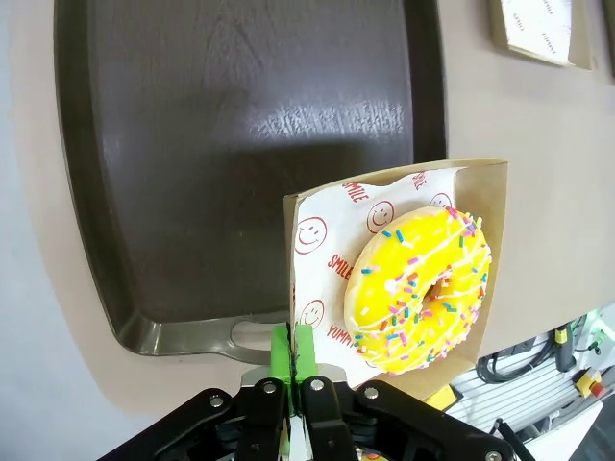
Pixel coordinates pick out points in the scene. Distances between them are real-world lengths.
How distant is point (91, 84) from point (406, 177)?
0.765ft

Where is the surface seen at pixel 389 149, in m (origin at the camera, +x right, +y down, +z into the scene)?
(0.070, -0.070, 0.265)

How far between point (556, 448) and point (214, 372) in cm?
114.1

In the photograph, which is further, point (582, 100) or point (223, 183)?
point (582, 100)

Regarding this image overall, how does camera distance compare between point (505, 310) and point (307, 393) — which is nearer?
point (307, 393)

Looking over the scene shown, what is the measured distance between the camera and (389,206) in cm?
15.9

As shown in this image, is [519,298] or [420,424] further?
[519,298]

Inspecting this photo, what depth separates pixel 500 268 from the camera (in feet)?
1.09

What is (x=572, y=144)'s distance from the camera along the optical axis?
302 millimetres

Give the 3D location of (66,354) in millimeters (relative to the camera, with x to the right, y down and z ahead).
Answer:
(-239, 120, 286)

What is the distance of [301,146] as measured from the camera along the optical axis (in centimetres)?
25.5

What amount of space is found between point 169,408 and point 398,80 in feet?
1.25

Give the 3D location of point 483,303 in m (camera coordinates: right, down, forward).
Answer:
(0.117, 0.043, 0.201)

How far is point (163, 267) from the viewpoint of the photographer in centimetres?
27.1

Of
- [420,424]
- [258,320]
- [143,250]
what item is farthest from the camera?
[258,320]

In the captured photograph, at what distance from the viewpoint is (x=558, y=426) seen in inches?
28.12

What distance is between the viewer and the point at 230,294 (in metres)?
0.29

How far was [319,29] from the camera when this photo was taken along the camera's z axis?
226 millimetres

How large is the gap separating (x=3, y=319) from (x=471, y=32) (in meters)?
0.54

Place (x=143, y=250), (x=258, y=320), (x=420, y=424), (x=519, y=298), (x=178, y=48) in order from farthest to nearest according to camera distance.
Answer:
(x=519, y=298) > (x=258, y=320) > (x=143, y=250) > (x=178, y=48) > (x=420, y=424)

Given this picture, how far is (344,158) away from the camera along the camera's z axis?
0.26m

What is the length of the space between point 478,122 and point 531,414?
85.1cm

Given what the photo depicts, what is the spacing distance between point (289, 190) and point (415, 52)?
0.15 m
